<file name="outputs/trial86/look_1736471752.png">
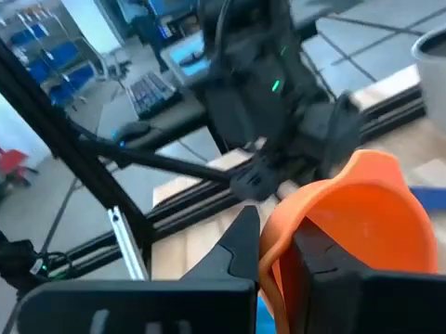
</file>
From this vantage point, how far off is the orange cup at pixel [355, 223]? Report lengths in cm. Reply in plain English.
Roughly 12.0 centimeters.
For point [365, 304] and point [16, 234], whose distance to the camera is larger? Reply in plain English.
Point [16, 234] is more distant.
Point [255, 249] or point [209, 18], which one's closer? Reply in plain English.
point [255, 249]
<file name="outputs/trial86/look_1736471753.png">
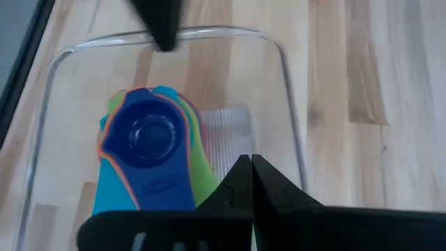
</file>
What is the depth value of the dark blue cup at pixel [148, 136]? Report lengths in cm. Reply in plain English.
Estimated at 16.7 centimeters.
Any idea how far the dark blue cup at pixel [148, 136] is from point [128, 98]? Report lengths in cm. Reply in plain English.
3.2 centimeters or so.
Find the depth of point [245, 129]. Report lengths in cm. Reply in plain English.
Looks like 23.8 centimeters.
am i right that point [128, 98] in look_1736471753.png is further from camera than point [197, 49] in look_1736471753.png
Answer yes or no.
no
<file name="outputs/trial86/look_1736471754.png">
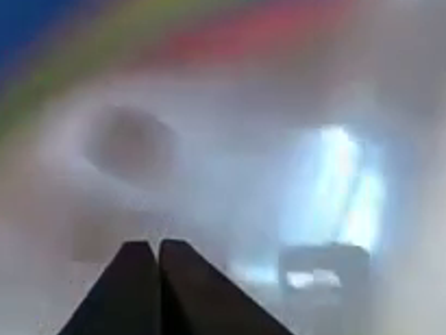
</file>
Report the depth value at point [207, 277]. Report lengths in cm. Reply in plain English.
Point [207, 277] sits about 9.4 centimeters away.
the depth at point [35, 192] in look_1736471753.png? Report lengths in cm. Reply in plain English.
22.9 centimeters, roughly.
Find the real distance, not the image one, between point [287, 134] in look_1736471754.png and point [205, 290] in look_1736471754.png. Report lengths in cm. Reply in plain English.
It comes to 7.9 centimeters.
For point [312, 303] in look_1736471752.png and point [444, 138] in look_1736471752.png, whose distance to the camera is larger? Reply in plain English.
Point [444, 138] in look_1736471752.png is deeper.
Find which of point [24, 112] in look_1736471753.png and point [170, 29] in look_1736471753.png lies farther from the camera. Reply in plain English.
It's point [24, 112] in look_1736471753.png.
